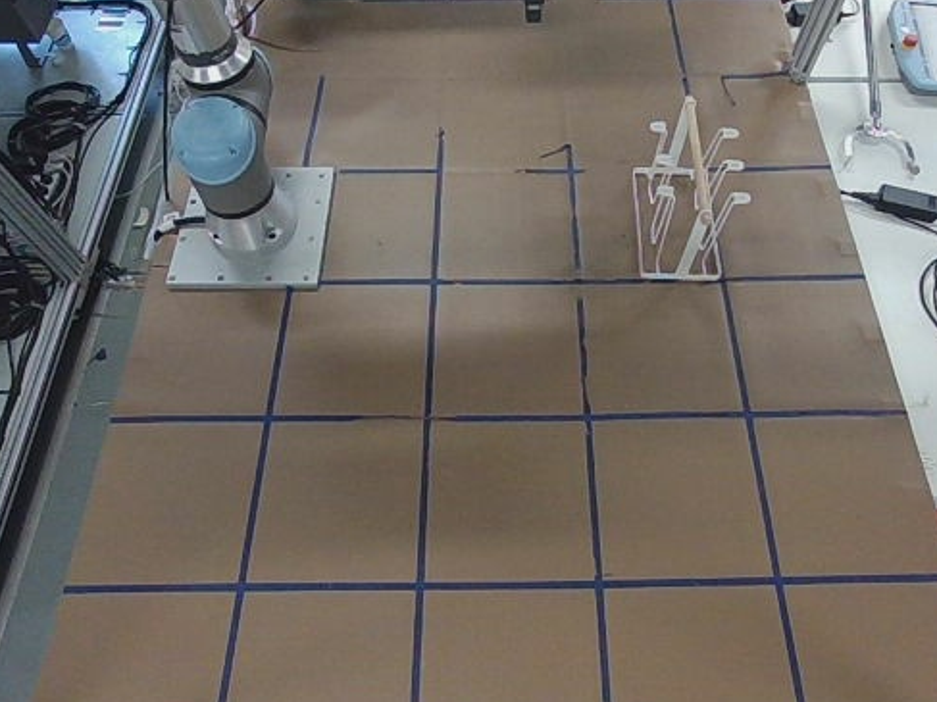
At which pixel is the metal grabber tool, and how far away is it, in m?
(876, 127), 1.433 m
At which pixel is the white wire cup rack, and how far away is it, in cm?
(683, 206), 123.4 cm
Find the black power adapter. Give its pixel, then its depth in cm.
(893, 197), 133.8 cm
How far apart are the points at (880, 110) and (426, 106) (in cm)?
92.0
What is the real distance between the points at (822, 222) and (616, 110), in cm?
43.0
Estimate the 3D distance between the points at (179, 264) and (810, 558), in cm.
106.5
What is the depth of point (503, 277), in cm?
118.5
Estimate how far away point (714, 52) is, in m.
1.45
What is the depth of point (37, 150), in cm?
215.9
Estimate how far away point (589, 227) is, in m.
1.23
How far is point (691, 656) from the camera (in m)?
0.90
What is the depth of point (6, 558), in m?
1.75
